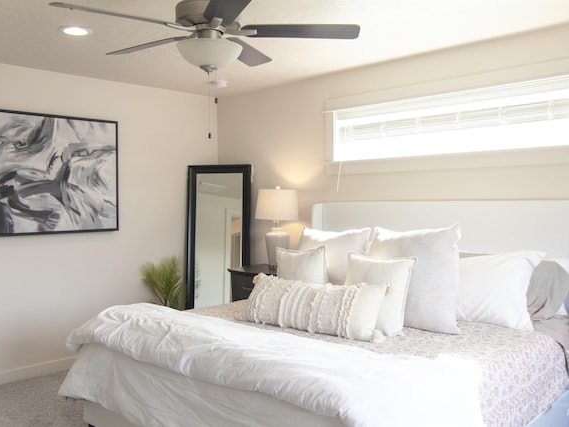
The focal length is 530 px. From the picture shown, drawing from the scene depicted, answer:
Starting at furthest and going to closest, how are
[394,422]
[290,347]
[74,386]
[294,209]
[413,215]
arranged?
[294,209], [413,215], [74,386], [290,347], [394,422]

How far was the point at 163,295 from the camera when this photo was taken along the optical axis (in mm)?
4893

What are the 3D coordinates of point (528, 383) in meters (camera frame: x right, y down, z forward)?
(1.09, 0.76, 2.37)

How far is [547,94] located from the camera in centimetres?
329

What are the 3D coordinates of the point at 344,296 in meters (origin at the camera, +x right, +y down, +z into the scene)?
(0.31, 0.43, 2.76)

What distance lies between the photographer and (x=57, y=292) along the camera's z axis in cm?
437

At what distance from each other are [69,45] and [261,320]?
89.1 inches

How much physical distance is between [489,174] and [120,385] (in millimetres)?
2584

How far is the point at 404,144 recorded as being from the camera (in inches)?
157

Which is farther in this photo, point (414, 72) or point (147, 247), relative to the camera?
point (147, 247)

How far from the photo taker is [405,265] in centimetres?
285

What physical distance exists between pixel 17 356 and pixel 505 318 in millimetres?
3595

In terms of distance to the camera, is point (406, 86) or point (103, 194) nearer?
point (406, 86)

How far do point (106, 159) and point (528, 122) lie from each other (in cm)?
335

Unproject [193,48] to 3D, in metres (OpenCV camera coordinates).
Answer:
(-0.41, -0.74, 2.38)

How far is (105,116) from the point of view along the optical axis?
15.2ft

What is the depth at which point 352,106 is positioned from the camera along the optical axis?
4225 millimetres

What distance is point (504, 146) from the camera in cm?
347

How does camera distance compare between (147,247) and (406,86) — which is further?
(147,247)

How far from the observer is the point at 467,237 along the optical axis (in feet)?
11.4

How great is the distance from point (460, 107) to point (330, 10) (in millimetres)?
1287

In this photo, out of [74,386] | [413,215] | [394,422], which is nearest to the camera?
[394,422]

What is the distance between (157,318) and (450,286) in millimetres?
1564
